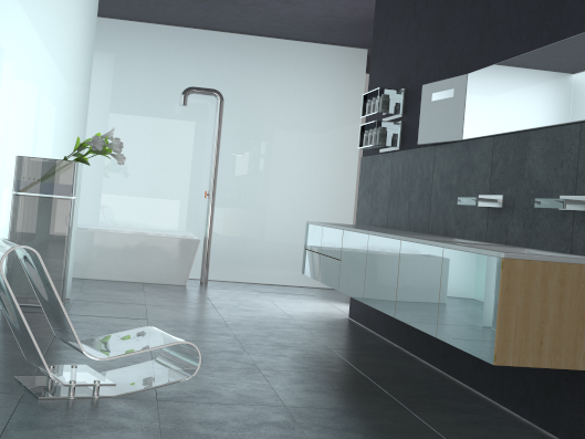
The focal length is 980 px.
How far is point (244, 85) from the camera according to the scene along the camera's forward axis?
14.9 meters

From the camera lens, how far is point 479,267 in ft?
16.8

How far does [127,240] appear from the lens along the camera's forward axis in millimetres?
13522

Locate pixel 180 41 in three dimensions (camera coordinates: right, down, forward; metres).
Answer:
(-1.68, -2.68, 14.73)

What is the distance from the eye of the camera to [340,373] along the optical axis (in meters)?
7.45

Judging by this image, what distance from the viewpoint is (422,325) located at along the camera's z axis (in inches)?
237

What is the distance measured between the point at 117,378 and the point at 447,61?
4.00 metres

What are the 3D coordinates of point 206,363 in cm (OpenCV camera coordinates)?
(-64, 107, 741)

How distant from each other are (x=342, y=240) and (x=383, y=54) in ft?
9.92

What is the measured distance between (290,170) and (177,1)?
3369 millimetres

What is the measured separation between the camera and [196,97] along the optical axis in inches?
582

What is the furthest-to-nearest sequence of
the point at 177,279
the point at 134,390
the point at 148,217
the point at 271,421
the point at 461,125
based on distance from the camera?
the point at 148,217 > the point at 177,279 > the point at 461,125 > the point at 134,390 > the point at 271,421

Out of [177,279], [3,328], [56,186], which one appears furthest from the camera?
[177,279]

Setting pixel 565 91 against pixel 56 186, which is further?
pixel 56 186

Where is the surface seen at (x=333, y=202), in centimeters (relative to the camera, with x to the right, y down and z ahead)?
(64, -26, 1517)

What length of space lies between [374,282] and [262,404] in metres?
1.60

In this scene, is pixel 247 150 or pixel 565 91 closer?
pixel 565 91

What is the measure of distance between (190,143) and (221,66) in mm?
1252

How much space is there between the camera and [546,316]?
4876mm

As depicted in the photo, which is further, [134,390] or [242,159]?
[242,159]

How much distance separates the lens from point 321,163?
49.6ft

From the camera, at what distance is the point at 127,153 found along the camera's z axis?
577 inches

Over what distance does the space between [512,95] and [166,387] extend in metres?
3.05
